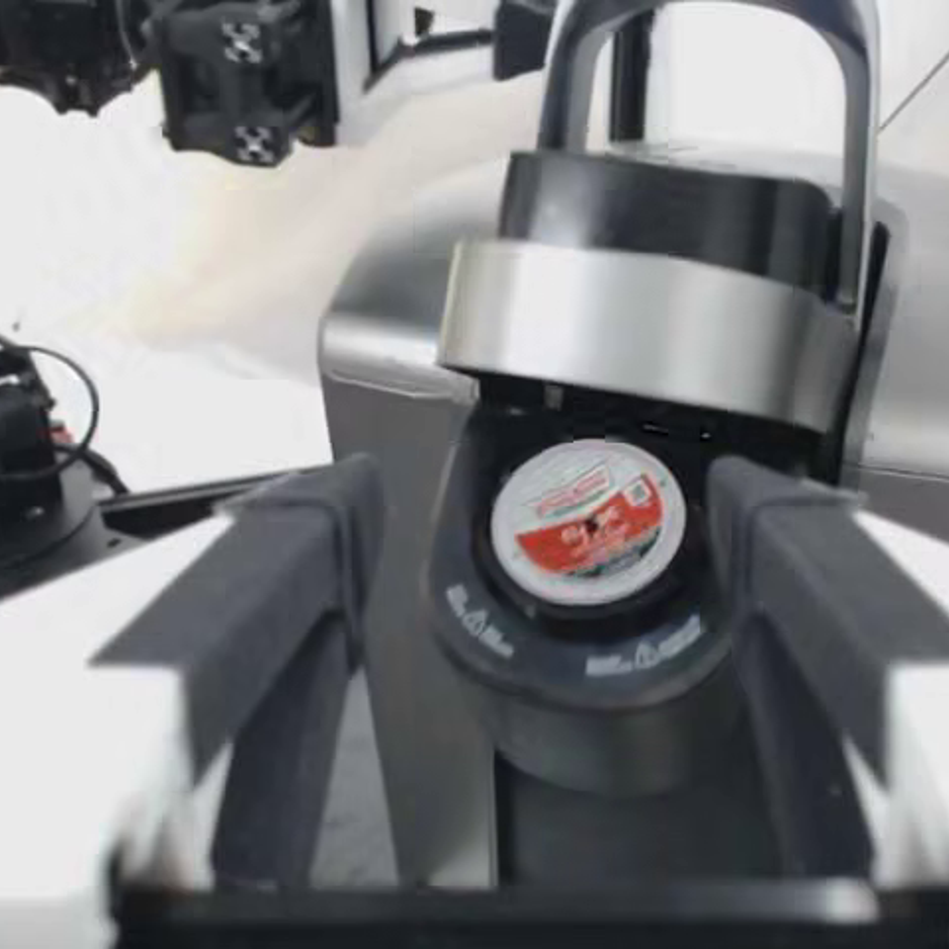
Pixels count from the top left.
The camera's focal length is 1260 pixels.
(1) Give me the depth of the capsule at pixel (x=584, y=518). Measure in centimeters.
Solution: 30.4 cm.
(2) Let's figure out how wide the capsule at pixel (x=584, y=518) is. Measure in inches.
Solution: 1.9 in.
